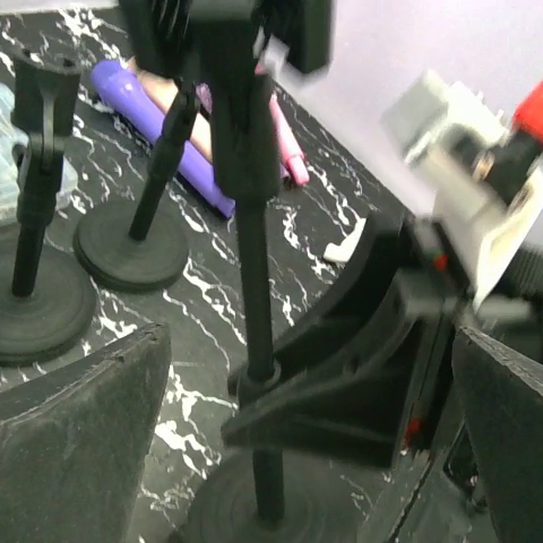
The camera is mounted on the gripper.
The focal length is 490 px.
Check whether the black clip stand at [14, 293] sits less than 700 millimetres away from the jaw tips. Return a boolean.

True

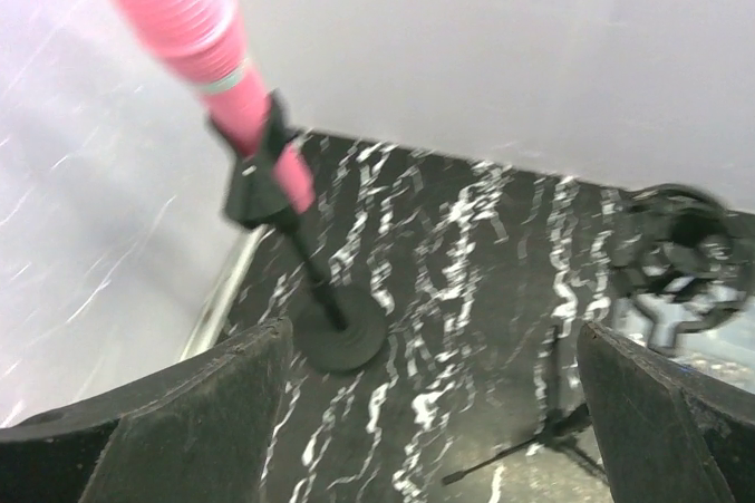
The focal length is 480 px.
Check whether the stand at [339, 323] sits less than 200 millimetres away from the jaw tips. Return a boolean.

False

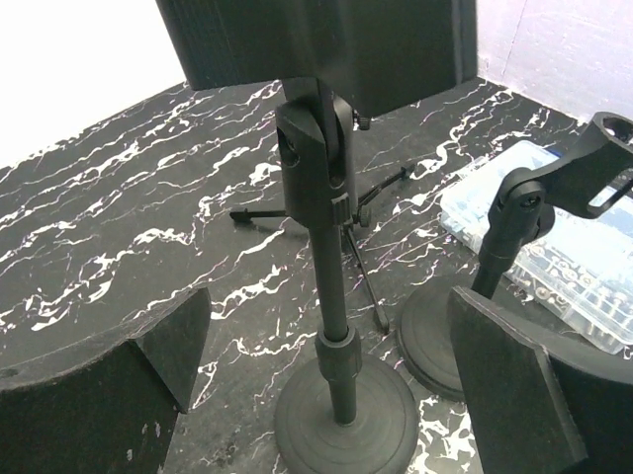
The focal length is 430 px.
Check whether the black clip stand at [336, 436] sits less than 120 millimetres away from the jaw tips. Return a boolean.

False

